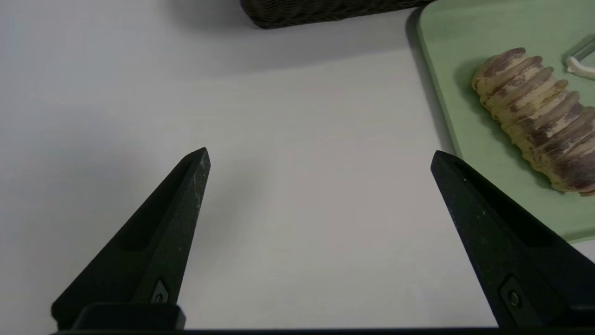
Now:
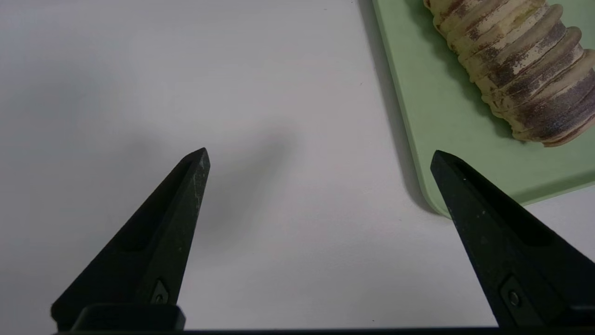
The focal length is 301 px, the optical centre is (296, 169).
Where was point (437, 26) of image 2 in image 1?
[483, 102]
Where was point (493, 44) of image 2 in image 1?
[529, 116]
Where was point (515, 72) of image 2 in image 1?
[548, 136]
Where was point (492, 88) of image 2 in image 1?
[531, 148]
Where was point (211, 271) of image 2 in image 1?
[309, 279]
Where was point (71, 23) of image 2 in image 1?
[223, 91]
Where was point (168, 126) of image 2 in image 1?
[284, 163]
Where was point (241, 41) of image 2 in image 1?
[338, 107]
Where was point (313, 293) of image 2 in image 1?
[391, 307]
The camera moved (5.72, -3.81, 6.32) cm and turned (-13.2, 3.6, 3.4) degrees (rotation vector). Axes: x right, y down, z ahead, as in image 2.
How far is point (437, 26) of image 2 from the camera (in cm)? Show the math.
In image 1: (483, 102)
Lens distortion: small
Corrected for the turn = (483, 102) rotated by (13.2, -3.6, -3.4) degrees = (466, 17)
Parallax in x = 466 - 437 = 29 px
Pixels from centre = 466 - 296 = 170 px
Depth = (focal length · move right - pixels from centre · move ahead) / parallax = (301 · 5.72 - 170 · 6.32) / 29 = (1721.72 - 1074.4) / 29 = 647.32 / 29 = 22.3 cm
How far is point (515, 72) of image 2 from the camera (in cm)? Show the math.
In image 1: (548, 136)
Lens distortion: small
Corrected for the turn = (548, 136) rotated by (13.2, -3.6, -3.4) degrees = (526, 51)
Parallax in y = 51 - 72 = -21 px
Pixels from centre = 51 - 169 = -118 px
Depth = (focal length · move down - pixels from centre · move ahead) / parallax = (301 · (-3.81) - (-118) · 6.32) / (-21) = (-1146.81 - (-745.76)) / (-21) = -401.05 / (-21) = 19.1 cm
